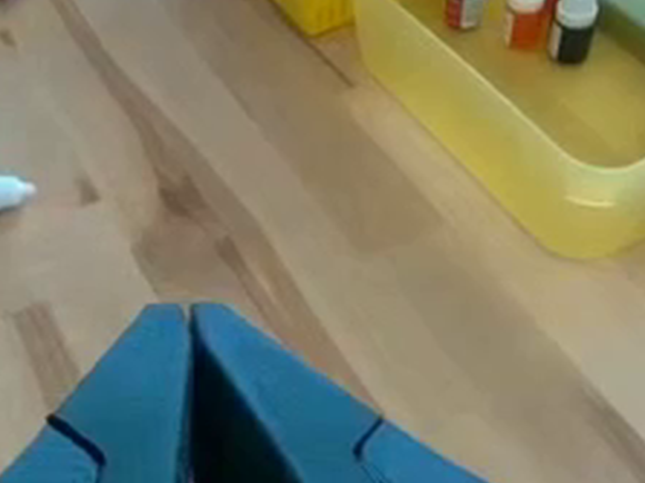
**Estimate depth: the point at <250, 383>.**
8.5 centimetres

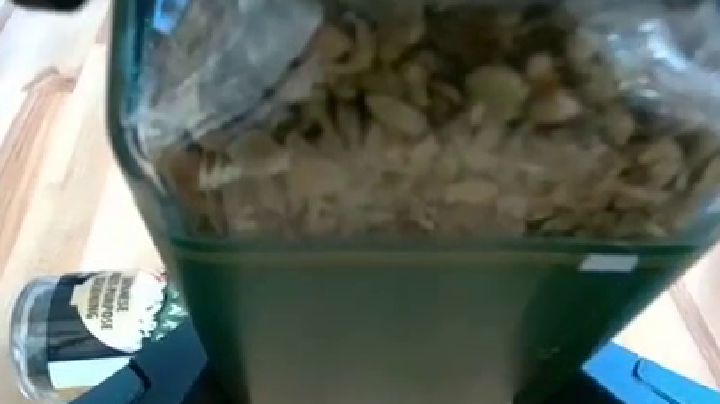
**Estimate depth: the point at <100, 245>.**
32.7 centimetres

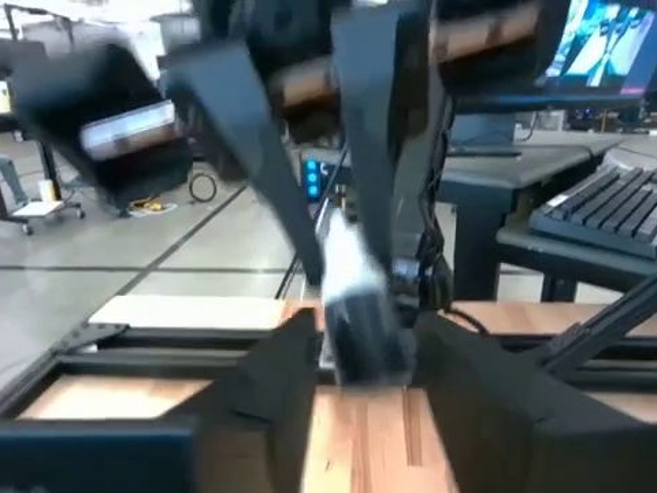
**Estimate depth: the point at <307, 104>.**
16.8 centimetres

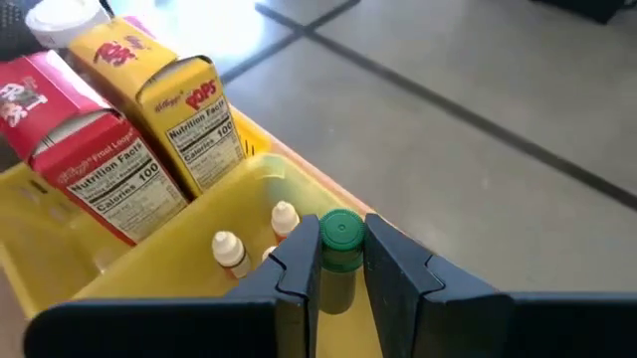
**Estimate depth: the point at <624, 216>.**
115.3 centimetres

